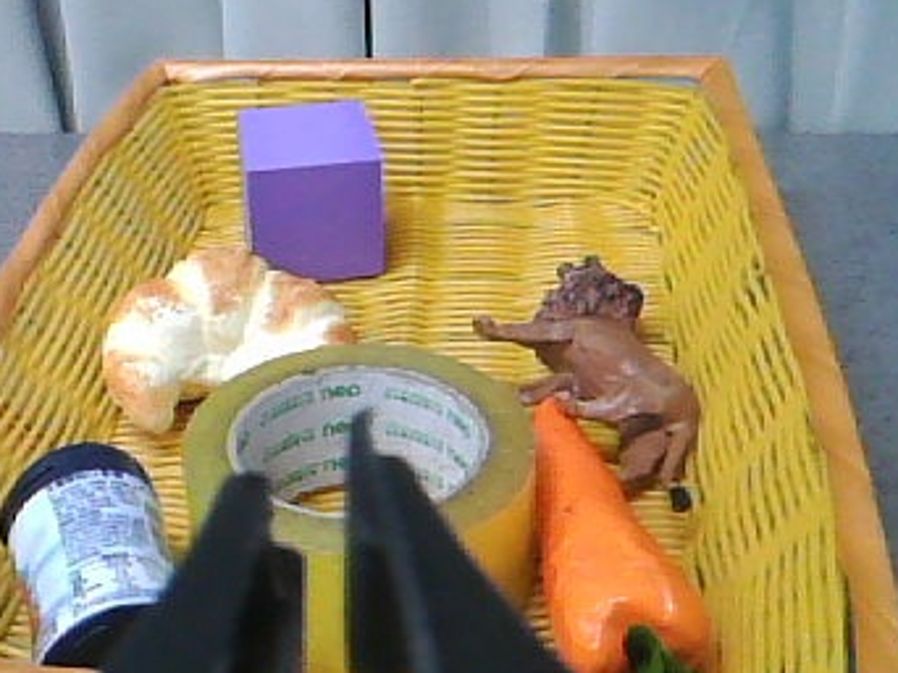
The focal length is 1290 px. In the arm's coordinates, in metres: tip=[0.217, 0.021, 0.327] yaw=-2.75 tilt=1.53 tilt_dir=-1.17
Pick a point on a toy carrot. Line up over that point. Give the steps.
Toy carrot: pixel (615, 556)
Going straight down, the gripper lands at: (326, 564)
Offset right in the picture ≈ 0.071 m
Offset up in the picture ≈ 0.200 m
Picture right, in the arm's axes = (cos(yaw), sin(yaw)) = (cos(-2.75), sin(-2.75)) = (-0.924, -0.382)
Picture up, in the arm's axes = (-sin(yaw), cos(yaw)) = (0.382, -0.924)
Move = offset right × picture right + offset up × picture up = 0.071 × (-0.924, -0.382) + 0.200 × (0.382, -0.924) = (0.011, -0.212) m
Goal = tip + move = (0.217, 0.021) + (0.011, -0.212) = (0.228, -0.191) m
Distance to move = √(0.011² + (-0.212)²) = 0.212 m
Lined up before moving (within 0.02 m)? 0.212 ≥ 0.02, so no
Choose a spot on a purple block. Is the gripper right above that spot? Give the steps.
Purple block: pixel (308, 185)
Going straight down, the gripper lands at: (326, 564)
Offset right in the picture ≈ -0.012 m
Offset up in the picture ≈ 0.418 m
Picture right, in the arm's axes = (cos(yaw), sin(yaw)) = (cos(-2.75), sin(-2.75)) = (-0.924, -0.382)
Picture up, in the arm's axes = (-sin(yaw), cos(yaw)) = (0.382, -0.924)
Move = offset right × picture right + offset up × picture up = -0.012 × (-0.924, -0.382) + 0.418 × (0.382, -0.924) = (0.171, -0.382) m
Goal = tip + move = (0.217, 0.021) + (0.171, -0.382) = (0.388, -0.361) m
Distance to move = √(0.171² + (-0.382)²) = 0.419 m
Lined up (within 0.02 m)? 0.419 ≥ 0.02, so no
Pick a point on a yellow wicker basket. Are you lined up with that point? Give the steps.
Yellow wicker basket: pixel (789, 290)
Going straight down, the gripper lands at: (326, 564)
Offset right in the picture ≈ 0.150 m
Offset up in the picture ≈ 0.301 m
Picture right, in the arm's axes = (cos(yaw), sin(yaw)) = (cos(-2.75), sin(-2.75)) = (-0.924, -0.382)
Picture up, in the arm's axes = (-sin(yaw), cos(yaw)) = (0.382, -0.924)
Move = offset right × picture right + offset up × picture up = 0.150 × (-0.924, -0.382) + 0.301 × (0.382, -0.924) = (-0.024, -0.335) m
Goal = tip + move = (0.217, 0.021) + (-0.024, -0.335) = (0.193, -0.314) m
Distance to move = √((-0.024)² + (-0.335)²) = 0.336 m
Lined up (within 0.02 m)? 0.336 ≥ 0.02, so no
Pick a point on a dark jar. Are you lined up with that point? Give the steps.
Dark jar: pixel (90, 548)
Going straight down, the gripper lands at: (326, 564)
Offset right in the picture ≈ -0.076 m
Offset up in the picture ≈ 0.206 m
Picture right, in the arm's axes = (cos(yaw), sin(yaw)) = (cos(-2.75), sin(-2.75)) = (-0.924, -0.382)
Picture up, in the arm's axes = (-sin(yaw), cos(yaw)) = (0.382, -0.924)
Move = offset right × picture right + offset up × picture up = -0.076 × (-0.924, -0.382) + 0.206 × (0.382, -0.924) = (0.149, -0.161) m
Goal = tip + move = (0.217, 0.021) + (0.149, -0.161) = (0.366, -0.140) m
Distance to move = √(0.149² + (-0.161)²) = 0.219 m
Lined up (within 0.02 m)? 0.219 ≥ 0.02, so no
